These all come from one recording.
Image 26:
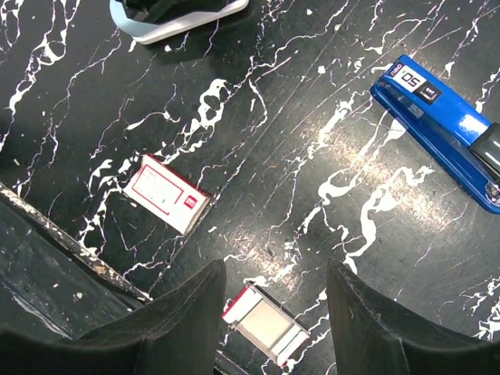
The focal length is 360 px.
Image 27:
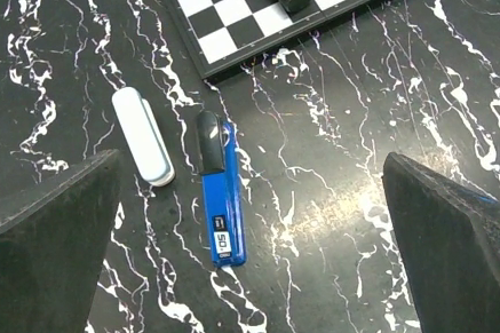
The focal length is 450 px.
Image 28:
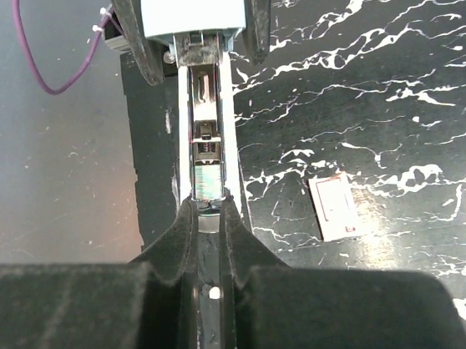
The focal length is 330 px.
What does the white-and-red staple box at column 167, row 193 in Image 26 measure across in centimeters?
4.0 cm
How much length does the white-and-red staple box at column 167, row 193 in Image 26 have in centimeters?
6.8 cm
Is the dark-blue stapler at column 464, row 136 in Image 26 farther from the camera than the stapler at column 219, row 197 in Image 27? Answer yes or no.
no
